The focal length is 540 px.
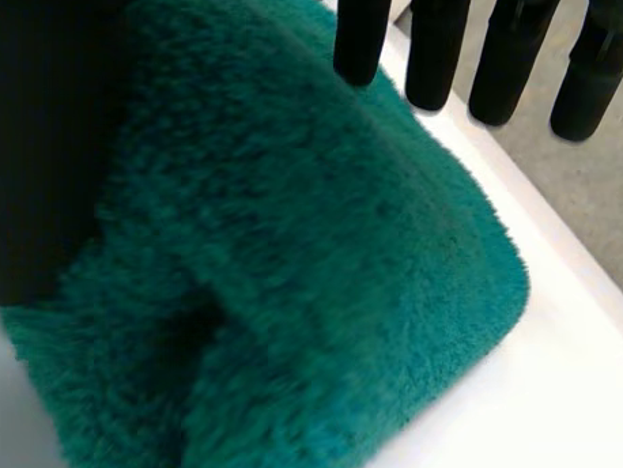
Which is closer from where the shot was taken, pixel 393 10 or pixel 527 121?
pixel 527 121

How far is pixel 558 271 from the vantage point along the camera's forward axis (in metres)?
0.421

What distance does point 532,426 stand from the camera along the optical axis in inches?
8.12

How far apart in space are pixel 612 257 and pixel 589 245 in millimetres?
30

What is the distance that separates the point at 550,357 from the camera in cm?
27.1

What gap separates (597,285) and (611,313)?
5.3 cm

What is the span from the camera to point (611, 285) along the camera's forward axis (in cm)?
54.9

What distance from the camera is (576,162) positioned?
62.9cm

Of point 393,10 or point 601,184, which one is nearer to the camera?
point 601,184

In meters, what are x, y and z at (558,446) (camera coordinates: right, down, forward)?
(0.100, 0.086, 0.207)

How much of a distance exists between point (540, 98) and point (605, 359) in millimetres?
440

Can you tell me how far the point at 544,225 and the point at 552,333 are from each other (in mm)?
251

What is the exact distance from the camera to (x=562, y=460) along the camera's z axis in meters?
0.202

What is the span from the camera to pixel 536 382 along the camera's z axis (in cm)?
23.8

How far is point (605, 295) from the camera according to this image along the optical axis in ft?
1.584

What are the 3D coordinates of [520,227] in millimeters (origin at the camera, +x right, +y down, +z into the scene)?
(176, -5, 440)

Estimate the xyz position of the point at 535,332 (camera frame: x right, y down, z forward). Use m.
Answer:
(0.122, 0.054, 0.283)

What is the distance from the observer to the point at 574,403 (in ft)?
0.818

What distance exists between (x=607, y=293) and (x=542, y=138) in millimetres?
245

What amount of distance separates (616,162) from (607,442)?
0.448 meters
